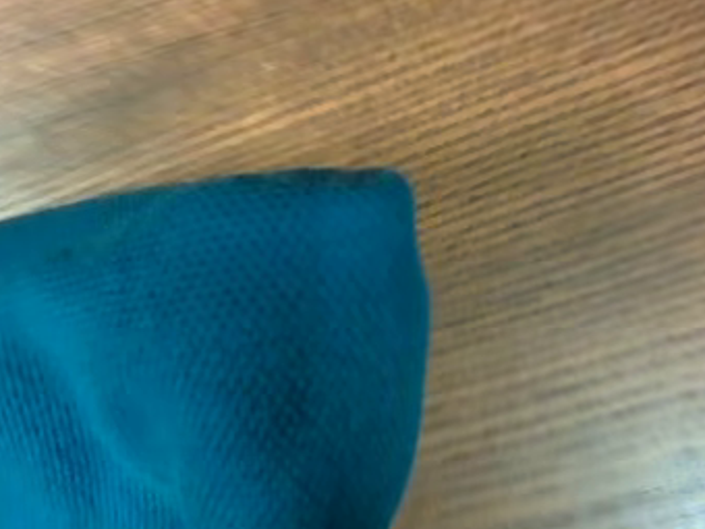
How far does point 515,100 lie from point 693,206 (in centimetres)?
3.9

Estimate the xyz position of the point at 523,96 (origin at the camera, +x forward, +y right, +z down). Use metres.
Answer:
(0.128, 0.031, -0.031)

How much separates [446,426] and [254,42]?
0.083 m

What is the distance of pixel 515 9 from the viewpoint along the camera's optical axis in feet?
0.416

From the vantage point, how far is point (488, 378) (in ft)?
0.437

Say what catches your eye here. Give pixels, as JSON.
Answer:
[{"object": "blue fabric", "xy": [61, 407]}]

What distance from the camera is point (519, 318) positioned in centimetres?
13.2

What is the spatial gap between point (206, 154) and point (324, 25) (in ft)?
0.107

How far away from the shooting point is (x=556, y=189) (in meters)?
0.130

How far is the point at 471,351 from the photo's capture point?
0.133 m

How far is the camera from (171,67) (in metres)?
0.128

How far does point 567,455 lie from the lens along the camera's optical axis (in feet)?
0.441

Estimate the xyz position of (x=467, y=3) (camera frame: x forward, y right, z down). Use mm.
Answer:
(127, 21, -47)

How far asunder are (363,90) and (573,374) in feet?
0.222

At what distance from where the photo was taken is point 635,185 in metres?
0.130
